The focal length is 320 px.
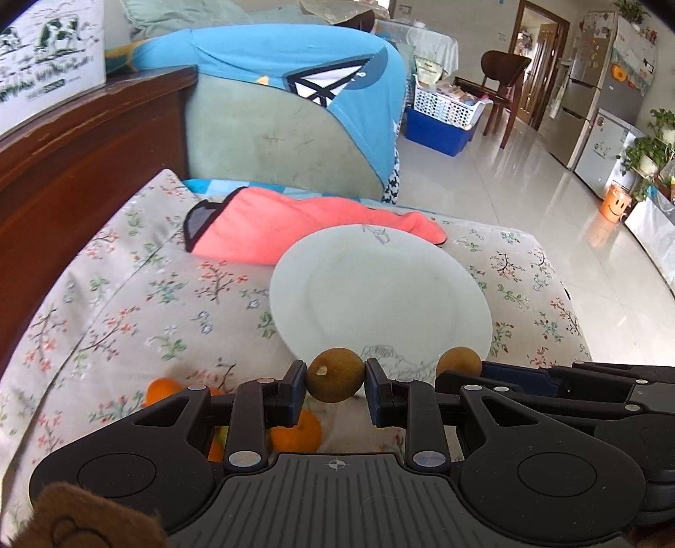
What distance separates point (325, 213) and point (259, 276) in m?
0.108

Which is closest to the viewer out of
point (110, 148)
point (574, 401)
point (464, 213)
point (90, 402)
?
point (574, 401)

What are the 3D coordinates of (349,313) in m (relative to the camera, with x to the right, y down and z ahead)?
(0.010, 0.018, 0.269)

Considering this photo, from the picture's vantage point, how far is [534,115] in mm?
3302

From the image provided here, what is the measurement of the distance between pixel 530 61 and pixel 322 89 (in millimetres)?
2338

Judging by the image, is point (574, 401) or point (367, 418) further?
point (367, 418)

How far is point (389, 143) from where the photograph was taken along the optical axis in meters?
0.394

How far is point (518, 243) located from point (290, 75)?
398 millimetres

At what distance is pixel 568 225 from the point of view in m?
1.350

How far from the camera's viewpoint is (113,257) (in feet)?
0.867

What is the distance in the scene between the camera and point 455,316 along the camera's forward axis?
282 millimetres

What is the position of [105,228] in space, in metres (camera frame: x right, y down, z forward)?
(-0.247, -0.067, 0.264)

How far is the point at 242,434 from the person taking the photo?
0.071m

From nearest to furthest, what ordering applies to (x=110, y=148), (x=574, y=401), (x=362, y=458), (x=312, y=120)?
(x=362, y=458)
(x=574, y=401)
(x=110, y=148)
(x=312, y=120)

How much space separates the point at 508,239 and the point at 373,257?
24.3cm

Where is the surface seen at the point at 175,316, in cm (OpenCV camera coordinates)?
(-14.1, 2.1, 24.7)

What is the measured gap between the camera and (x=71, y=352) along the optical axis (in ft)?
0.651

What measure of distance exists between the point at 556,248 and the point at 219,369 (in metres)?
1.399

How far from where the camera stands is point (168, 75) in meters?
0.283

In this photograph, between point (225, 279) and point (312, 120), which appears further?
point (312, 120)

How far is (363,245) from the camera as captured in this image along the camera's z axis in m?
0.329

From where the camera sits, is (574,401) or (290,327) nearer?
(574,401)

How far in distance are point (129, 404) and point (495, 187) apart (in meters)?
1.694
